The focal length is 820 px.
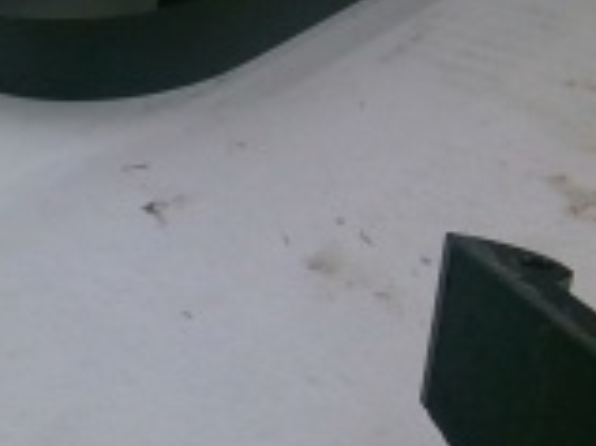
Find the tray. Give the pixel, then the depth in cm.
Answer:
(58, 65), 26.7 cm

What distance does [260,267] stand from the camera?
21.6 cm

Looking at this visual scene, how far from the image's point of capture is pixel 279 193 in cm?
24.2

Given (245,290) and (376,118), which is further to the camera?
(376,118)

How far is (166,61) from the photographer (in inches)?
10.89

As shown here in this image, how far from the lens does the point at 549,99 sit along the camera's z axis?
0.945ft

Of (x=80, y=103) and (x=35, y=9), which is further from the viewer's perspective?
(x=35, y=9)

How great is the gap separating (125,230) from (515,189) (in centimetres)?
10.9

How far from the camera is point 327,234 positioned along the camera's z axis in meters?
0.228

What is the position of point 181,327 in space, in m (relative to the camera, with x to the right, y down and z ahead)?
(-0.028, 0.026, 0.197)

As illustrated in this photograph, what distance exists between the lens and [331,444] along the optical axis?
0.571 feet

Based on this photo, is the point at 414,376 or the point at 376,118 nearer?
the point at 414,376

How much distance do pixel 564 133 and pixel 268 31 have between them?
103 mm

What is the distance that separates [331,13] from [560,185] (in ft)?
0.398

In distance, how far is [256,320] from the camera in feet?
0.659

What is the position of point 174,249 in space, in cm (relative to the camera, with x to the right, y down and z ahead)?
(-3.4, 0.7, 22.0)

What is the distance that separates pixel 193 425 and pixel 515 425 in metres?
0.093

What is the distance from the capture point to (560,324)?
0.091 metres
